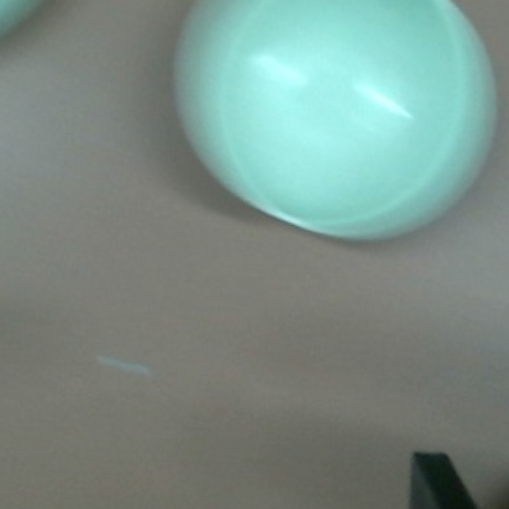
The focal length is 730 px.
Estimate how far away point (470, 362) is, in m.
0.395
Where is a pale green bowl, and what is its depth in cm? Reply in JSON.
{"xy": [335, 94], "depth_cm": 38.6}
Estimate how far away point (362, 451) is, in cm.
39.2
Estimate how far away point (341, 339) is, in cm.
39.3
